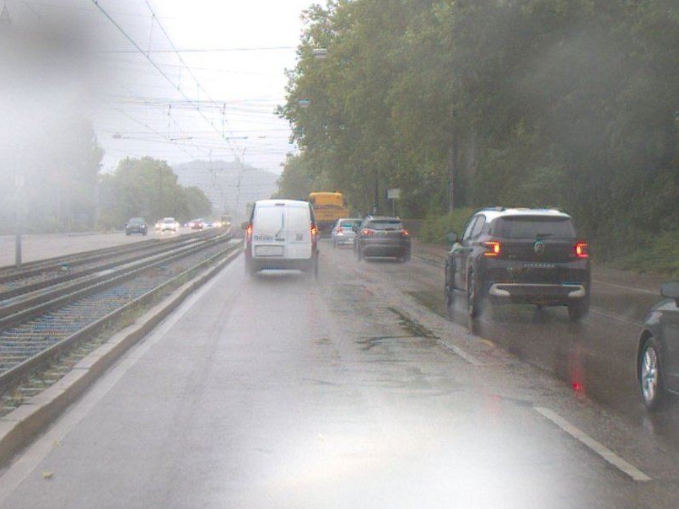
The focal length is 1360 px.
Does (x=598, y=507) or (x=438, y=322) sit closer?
(x=598, y=507)

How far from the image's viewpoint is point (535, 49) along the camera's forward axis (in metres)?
42.2

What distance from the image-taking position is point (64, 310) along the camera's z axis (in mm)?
23955

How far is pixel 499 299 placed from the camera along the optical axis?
64.5 feet

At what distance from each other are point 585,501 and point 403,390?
14.2 ft

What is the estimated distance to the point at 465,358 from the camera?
14095 mm

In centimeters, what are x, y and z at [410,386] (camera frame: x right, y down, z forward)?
(62, 109, 1184)

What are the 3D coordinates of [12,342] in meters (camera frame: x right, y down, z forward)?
(-4.33, 1.11, 17.96)

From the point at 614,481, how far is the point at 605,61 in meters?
32.1

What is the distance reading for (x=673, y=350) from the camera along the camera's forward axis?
1077 cm

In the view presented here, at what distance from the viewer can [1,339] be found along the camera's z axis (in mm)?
18551

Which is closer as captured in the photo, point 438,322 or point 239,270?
point 438,322

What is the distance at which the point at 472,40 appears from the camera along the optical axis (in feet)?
127

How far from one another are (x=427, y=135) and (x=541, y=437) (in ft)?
208

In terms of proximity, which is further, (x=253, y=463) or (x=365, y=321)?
(x=365, y=321)

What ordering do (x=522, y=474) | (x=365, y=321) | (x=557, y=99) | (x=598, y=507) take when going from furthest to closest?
(x=557, y=99) → (x=365, y=321) → (x=522, y=474) → (x=598, y=507)

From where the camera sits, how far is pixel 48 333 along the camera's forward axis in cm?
1930

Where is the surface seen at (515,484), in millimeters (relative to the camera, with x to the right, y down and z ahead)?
(981, 1223, 7648)

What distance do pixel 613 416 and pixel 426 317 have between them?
925cm

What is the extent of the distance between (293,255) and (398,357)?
17046 millimetres

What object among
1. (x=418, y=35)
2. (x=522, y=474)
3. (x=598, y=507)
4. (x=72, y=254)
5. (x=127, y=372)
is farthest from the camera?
(x=418, y=35)

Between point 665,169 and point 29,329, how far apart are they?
18668 millimetres

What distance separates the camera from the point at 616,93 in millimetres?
37473
